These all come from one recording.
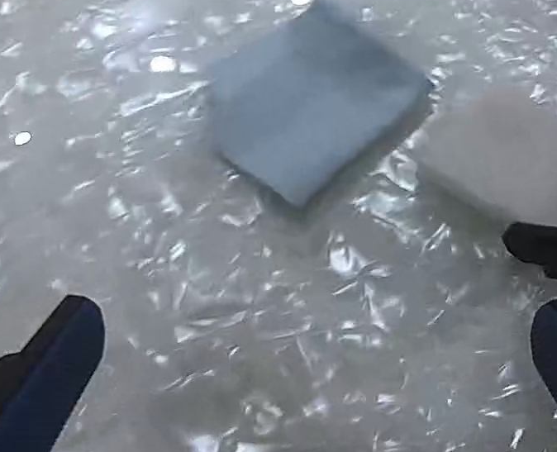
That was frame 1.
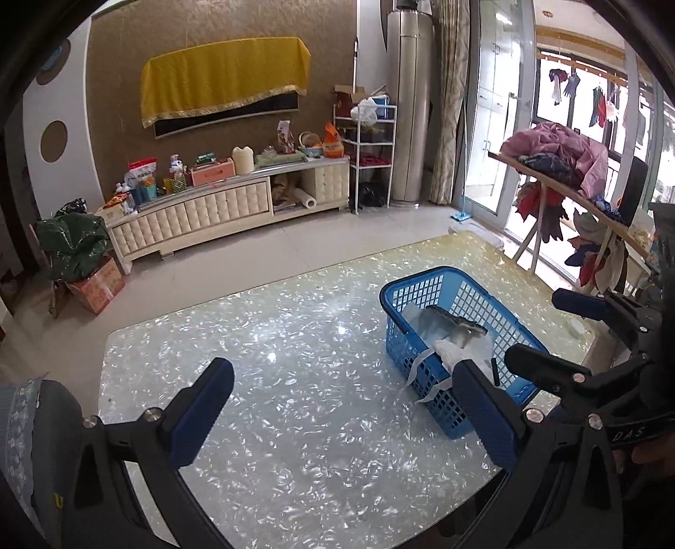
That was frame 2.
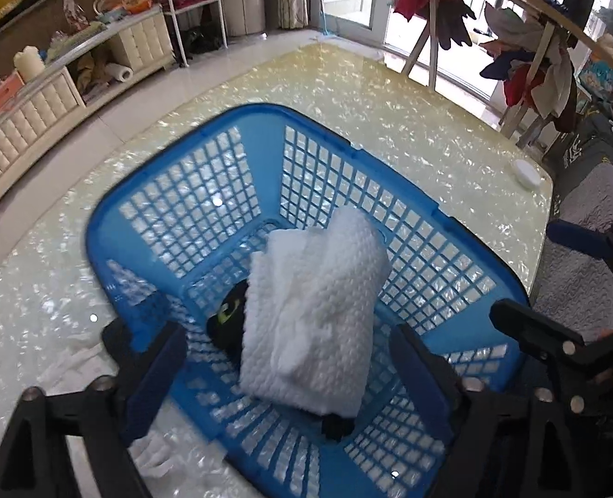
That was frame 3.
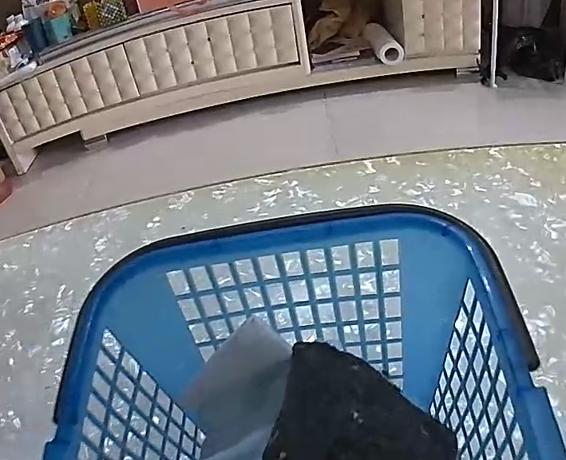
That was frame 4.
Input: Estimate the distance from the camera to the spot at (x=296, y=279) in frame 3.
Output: 17 cm
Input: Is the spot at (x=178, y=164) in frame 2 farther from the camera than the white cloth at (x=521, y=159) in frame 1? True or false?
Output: true
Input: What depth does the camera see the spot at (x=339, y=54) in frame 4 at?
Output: 160 cm
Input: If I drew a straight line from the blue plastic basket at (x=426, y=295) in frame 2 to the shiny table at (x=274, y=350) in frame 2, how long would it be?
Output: 29 cm
